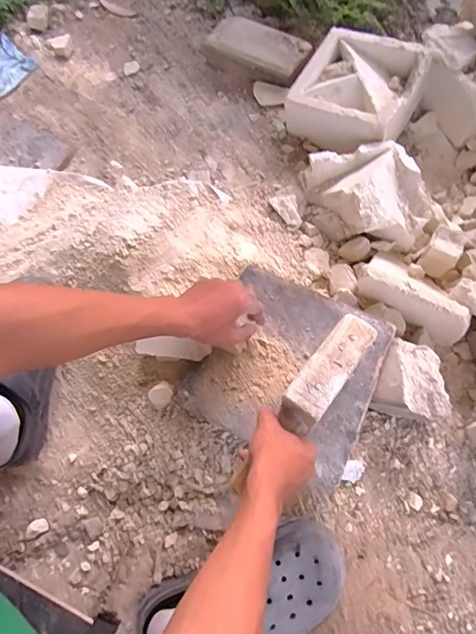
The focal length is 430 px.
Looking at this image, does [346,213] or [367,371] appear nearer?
[367,371]

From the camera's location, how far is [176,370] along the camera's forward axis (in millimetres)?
612

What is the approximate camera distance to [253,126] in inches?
34.33

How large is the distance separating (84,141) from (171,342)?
0.526 metres

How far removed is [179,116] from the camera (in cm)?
88.2

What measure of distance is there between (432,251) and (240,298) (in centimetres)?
36.6

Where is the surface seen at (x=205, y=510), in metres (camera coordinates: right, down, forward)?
(-0.045, 0.270, 0.597)

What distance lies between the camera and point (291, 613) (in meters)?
0.506

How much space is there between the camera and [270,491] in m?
0.415

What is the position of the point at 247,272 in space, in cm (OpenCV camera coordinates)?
(1.5, -6.9, 66.1)

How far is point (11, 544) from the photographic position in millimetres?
599

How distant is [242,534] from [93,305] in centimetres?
24.1

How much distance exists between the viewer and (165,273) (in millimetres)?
629

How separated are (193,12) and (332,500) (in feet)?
3.564

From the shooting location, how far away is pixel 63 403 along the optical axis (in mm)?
645

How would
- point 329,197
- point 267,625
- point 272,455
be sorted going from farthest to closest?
1. point 329,197
2. point 267,625
3. point 272,455

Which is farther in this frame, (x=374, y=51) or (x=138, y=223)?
(x=374, y=51)

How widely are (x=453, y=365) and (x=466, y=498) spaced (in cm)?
19.7

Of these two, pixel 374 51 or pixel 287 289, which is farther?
pixel 374 51

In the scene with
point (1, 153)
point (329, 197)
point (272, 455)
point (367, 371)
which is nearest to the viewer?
point (272, 455)

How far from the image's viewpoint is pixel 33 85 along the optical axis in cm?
92.5

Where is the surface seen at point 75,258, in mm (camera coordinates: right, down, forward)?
(-249, -89, 653)

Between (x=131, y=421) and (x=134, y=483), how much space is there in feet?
0.284
